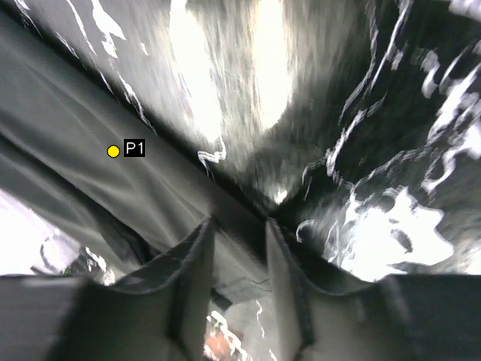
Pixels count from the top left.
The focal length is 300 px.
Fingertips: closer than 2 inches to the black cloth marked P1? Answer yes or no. no
